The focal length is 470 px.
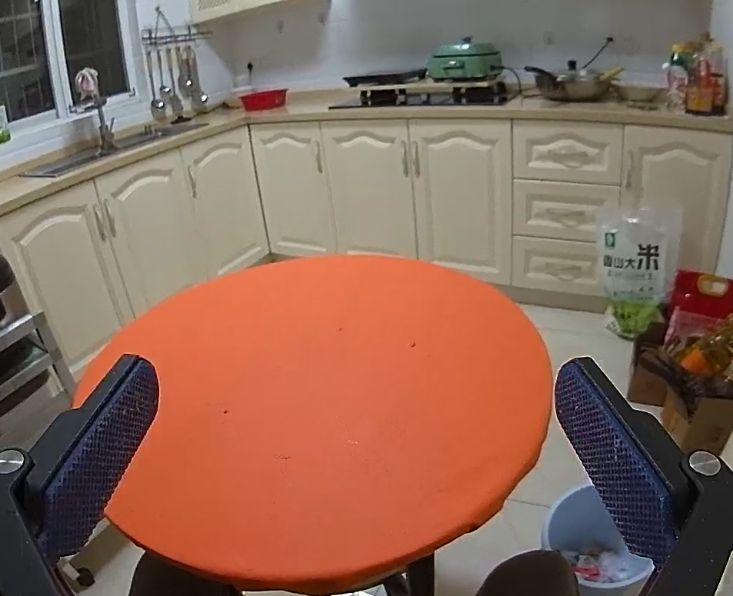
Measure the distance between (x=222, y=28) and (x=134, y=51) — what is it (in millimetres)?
629

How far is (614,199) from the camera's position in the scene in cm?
147.5

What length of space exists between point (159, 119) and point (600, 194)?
6.828ft

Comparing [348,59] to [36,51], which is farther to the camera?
[348,59]

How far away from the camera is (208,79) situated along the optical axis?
2397 mm

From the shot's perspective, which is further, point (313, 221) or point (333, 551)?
point (313, 221)

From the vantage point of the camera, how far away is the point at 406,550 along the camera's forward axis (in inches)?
12.66

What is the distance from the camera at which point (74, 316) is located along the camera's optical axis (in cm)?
141.6

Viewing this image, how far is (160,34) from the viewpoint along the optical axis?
2049mm

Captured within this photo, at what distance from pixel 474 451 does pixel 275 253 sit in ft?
6.69

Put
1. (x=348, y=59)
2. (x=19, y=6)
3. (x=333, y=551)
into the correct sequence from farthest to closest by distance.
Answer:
1. (x=348, y=59)
2. (x=19, y=6)
3. (x=333, y=551)

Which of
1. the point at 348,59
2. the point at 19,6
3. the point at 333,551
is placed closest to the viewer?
the point at 333,551

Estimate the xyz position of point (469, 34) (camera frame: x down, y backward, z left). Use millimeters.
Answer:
(-1179, -1878, -482)

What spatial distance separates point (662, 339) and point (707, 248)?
412mm

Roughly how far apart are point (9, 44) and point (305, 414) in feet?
7.21

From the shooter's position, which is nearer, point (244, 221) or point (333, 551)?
point (333, 551)

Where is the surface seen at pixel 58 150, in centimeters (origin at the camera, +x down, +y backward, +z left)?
(-60.5, -169.4, 136.6)

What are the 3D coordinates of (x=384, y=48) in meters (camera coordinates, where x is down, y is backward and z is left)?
(-1.213, -2.082, -0.093)

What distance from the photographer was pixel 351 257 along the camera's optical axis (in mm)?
763

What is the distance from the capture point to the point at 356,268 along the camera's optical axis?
732 mm

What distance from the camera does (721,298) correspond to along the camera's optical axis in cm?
107.5

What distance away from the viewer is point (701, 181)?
128.3 centimetres

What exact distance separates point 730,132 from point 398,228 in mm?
1355
